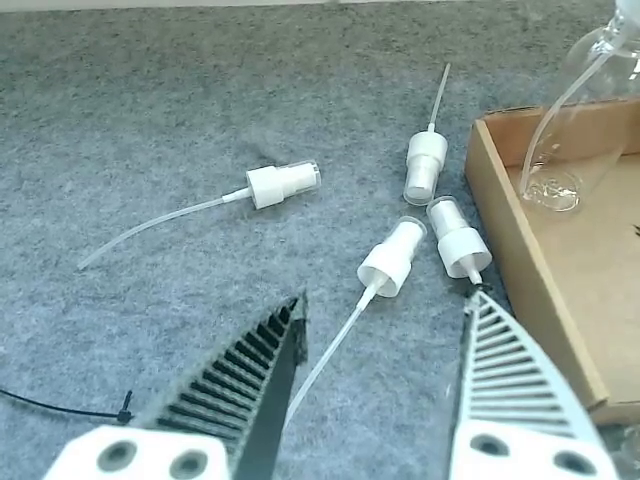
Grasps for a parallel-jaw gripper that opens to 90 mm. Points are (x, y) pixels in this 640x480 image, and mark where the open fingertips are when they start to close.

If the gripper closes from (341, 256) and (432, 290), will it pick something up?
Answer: Yes

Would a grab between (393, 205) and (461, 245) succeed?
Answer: No

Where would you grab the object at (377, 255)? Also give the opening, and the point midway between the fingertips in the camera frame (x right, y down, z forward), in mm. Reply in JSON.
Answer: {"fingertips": [[347, 259], [420, 303]], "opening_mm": 44, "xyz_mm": [32, 22, 232]}

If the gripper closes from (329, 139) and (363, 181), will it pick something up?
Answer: No

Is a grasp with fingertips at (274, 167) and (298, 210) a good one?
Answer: Yes

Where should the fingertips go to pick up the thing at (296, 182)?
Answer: [[272, 160], [296, 222]]

